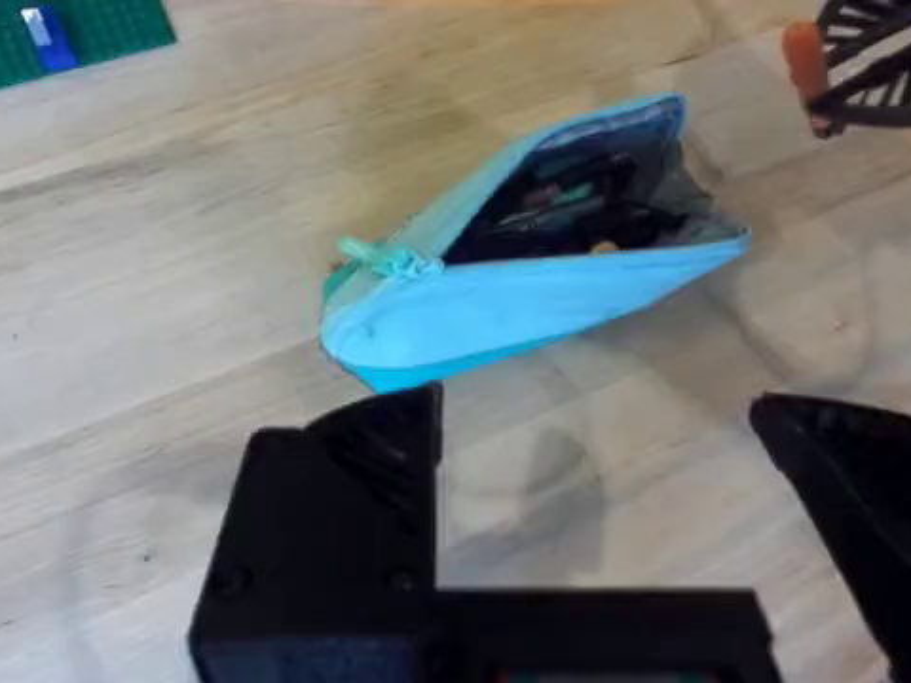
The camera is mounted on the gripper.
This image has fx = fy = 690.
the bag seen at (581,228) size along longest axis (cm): 22.9
